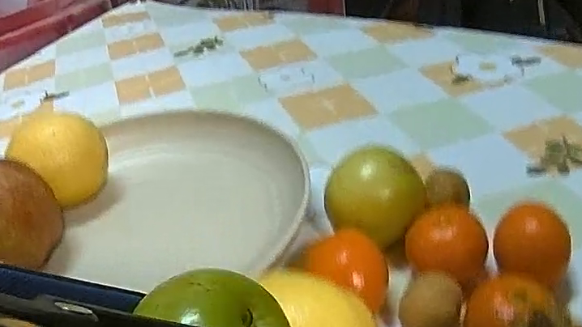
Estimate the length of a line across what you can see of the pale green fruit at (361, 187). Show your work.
Physical size ≈ 4.3 cm
Edge pixels: (334, 167), (410, 223)
Size in the image = √((410 − 334)² + (223 − 167)²) = 94 px
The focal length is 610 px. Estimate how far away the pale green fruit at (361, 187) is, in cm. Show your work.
Distance from the camera = focal length × physical size ÷ size in the image = 610 × 4.3 ÷ 94 = 27.9 cm
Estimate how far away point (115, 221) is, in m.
0.34
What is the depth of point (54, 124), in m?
0.33
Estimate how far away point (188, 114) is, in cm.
37.7
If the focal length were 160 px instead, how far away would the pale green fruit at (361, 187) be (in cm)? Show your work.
Distance from the camera = focal length × physical size ÷ size in the image = 160 × 4.3 ÷ 94 = 7.3 cm
